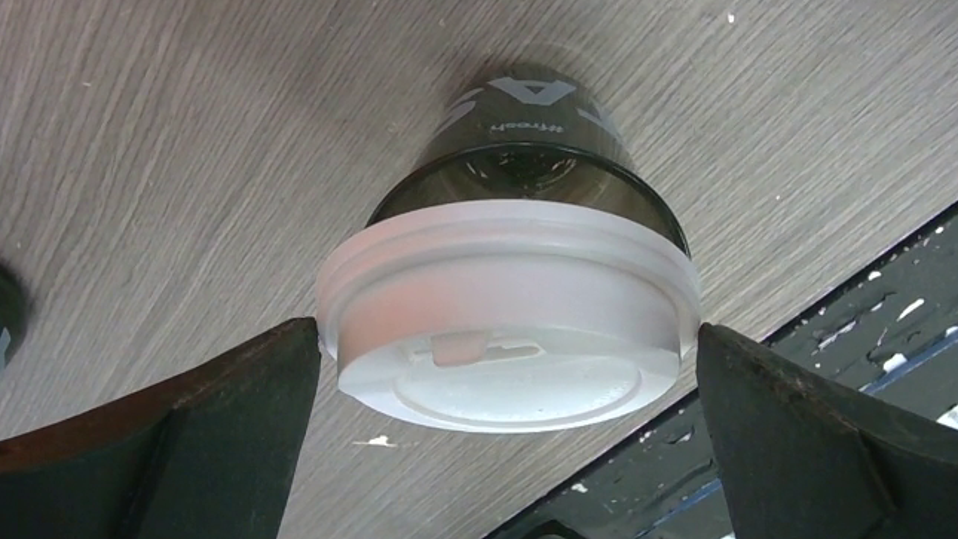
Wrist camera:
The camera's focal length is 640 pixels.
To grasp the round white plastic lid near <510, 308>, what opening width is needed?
In reality, the round white plastic lid near <510, 308> is 0.081 meters wide.

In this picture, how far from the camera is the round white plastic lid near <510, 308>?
The distance from the camera to the round white plastic lid near <510, 308> is 0.116 meters.

